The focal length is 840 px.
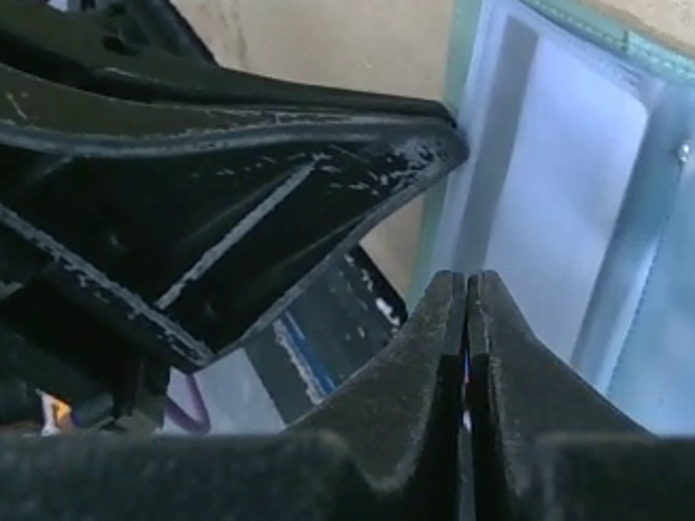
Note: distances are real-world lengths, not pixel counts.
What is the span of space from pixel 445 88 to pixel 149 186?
79 millimetres

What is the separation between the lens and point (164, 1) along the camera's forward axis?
0.420m

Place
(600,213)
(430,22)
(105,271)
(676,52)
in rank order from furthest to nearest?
(430,22), (105,271), (600,213), (676,52)

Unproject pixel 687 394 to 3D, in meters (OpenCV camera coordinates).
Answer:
(0.067, 0.027, 0.159)

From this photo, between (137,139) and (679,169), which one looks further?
(137,139)

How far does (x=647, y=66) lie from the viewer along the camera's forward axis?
0.150 meters

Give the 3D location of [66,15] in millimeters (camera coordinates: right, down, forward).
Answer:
(-64, -56, 198)

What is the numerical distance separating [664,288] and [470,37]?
81mm

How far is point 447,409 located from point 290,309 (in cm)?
26.0

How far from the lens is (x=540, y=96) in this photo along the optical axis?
17.9cm

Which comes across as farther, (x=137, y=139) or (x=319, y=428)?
(x=137, y=139)

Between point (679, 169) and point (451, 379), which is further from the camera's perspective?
point (679, 169)

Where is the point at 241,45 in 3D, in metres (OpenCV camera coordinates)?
(-0.043, -0.087, 0.344)

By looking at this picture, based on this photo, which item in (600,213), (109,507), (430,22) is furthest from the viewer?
(430,22)

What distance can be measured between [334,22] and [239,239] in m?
0.097

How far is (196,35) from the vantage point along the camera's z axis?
39.3cm

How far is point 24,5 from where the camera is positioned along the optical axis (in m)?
0.191

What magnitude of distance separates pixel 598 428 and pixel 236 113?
0.127m

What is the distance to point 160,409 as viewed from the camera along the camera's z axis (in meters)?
0.209

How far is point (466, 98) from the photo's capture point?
0.206m

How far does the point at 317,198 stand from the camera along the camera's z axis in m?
0.200

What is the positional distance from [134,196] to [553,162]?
3.65 inches

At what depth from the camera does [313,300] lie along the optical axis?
0.322 m
